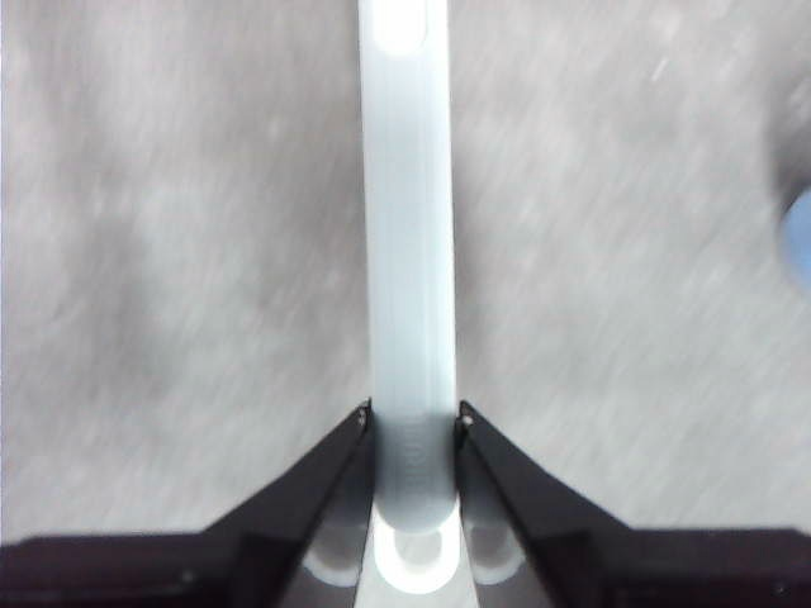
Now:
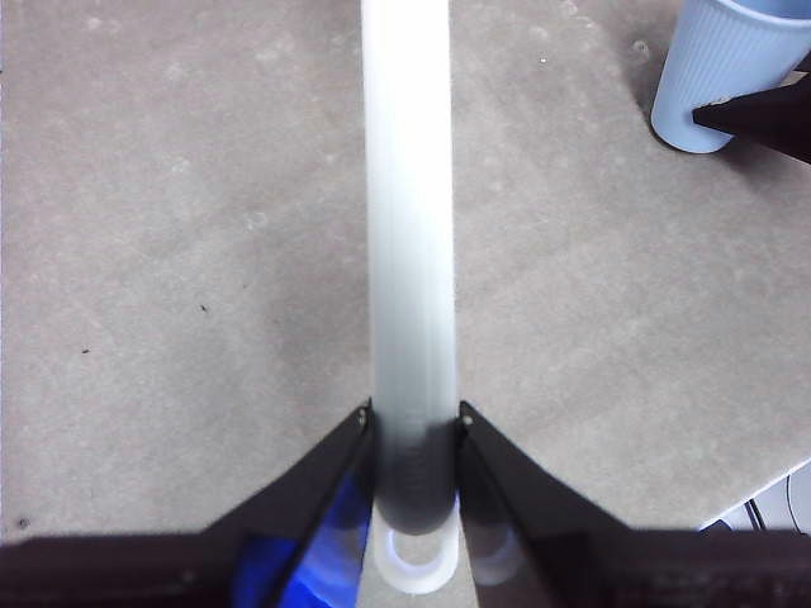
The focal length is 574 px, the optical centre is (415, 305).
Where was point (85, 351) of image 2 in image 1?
out of view
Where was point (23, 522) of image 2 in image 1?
out of view
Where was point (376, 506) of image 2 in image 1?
moved
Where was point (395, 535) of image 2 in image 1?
moved
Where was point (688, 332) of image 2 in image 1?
hidden
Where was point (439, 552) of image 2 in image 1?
moved
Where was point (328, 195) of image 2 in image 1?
[258, 190]
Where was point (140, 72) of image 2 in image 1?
out of view
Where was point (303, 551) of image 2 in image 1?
on the gripper
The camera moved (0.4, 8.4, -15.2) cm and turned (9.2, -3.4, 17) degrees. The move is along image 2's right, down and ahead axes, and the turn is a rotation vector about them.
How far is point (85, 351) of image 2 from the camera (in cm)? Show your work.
In image 1: out of view, so can't triangulate
Depth by eye ≈ 35.1 cm
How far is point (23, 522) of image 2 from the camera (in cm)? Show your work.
In image 1: out of view, so can't triangulate
Depth by eye ≈ 31.3 cm
